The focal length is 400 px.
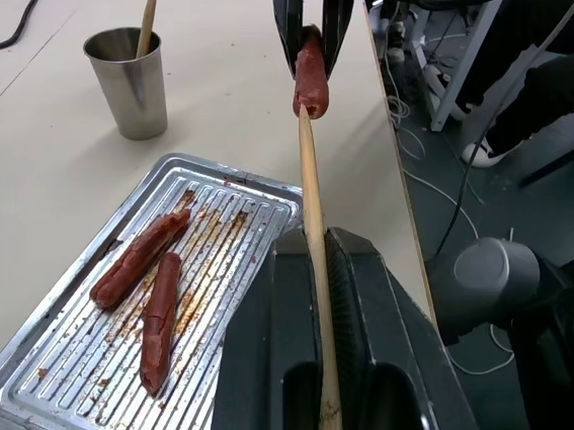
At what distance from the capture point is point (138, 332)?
247 millimetres

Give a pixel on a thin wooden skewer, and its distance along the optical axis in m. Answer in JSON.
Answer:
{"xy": [311, 200], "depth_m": 0.111}

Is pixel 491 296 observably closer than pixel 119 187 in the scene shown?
No

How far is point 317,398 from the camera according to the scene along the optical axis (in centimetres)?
6.2

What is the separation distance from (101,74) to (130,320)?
0.687 feet

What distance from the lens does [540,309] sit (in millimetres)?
387

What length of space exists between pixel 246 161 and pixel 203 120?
0.259 feet

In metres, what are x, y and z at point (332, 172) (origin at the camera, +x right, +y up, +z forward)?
(0.040, 0.038, 0.356)

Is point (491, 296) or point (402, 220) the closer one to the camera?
point (402, 220)

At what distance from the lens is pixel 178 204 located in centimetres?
32.0

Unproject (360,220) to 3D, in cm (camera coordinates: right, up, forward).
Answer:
(5.8, -0.4, 31.8)

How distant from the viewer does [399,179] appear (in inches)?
13.92

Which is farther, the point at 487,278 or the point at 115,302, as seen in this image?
the point at 487,278

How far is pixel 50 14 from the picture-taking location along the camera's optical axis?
0.54m

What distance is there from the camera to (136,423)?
212mm

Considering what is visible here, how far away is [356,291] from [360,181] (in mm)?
288

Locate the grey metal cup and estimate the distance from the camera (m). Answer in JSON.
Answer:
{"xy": [128, 84], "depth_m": 0.339}

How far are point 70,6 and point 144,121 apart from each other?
0.34 m

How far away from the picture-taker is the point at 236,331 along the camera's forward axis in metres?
0.07
